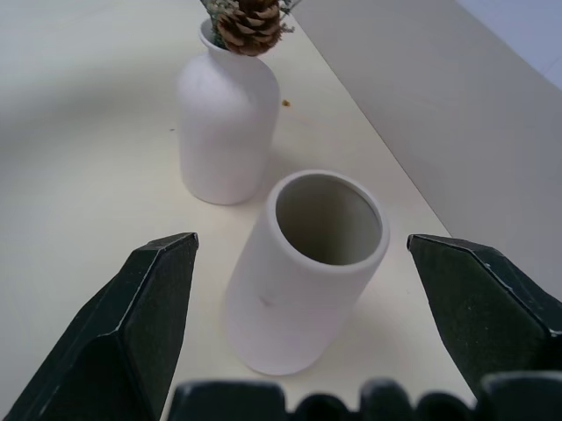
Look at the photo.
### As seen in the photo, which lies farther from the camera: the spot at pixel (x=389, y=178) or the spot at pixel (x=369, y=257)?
Farther: the spot at pixel (x=389, y=178)

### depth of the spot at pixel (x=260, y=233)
16.9 centimetres or so.

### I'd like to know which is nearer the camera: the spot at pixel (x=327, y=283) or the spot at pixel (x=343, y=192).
The spot at pixel (x=327, y=283), by the look of it.

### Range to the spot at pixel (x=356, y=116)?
It's 43.5 centimetres away.

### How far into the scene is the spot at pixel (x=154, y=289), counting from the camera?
That's 6.9 centimetres.

